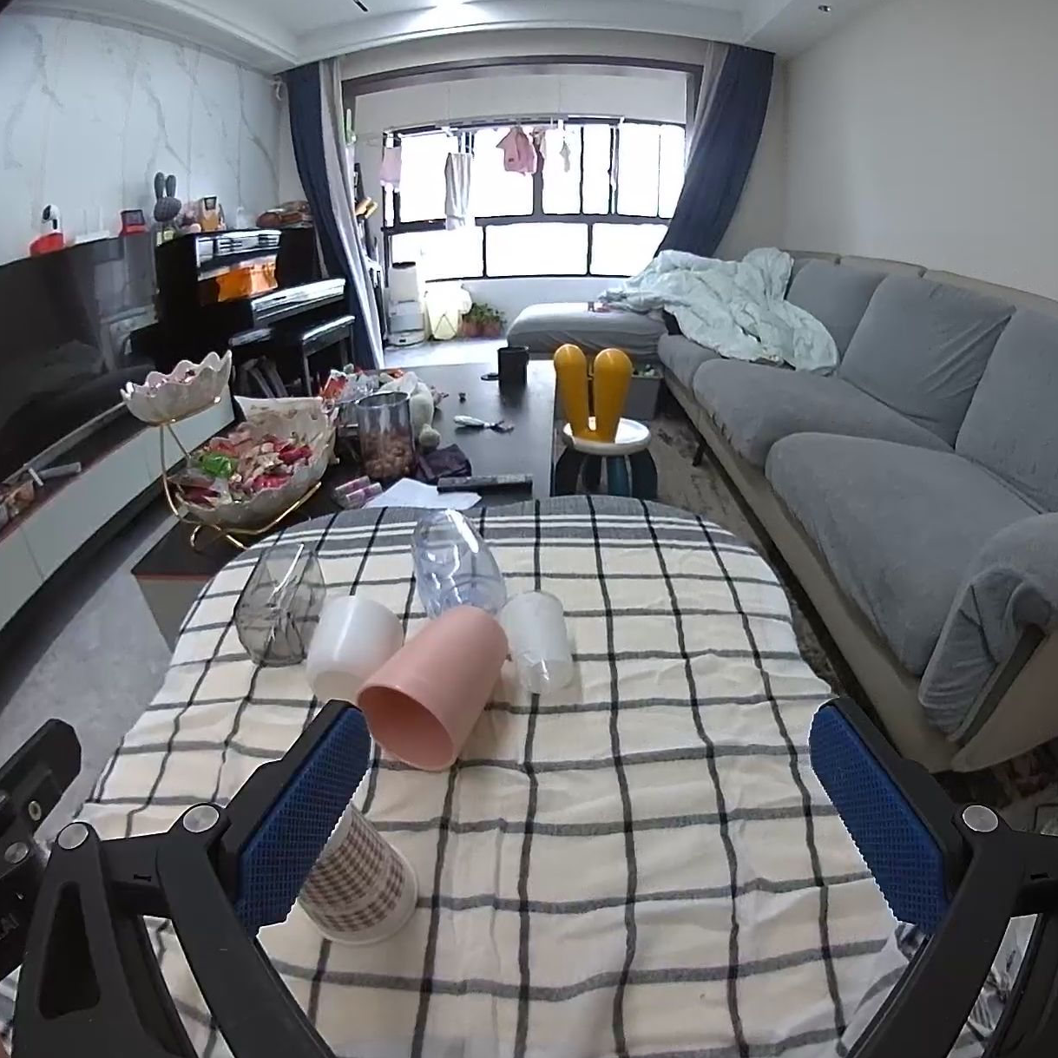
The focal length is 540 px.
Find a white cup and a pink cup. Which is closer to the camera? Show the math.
White cup: at (535, 622), depth: about 38.3 cm
Pink cup: at (424, 700), depth: about 28.5 cm
Depths: 28.5 < 38.3
Closer to the camera: pink cup
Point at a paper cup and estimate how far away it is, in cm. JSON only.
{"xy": [357, 897], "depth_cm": 19.8}
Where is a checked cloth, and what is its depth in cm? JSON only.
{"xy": [647, 893], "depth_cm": 25.0}
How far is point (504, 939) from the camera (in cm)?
22.4
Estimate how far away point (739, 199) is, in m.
2.732
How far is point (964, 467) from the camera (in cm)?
104.3
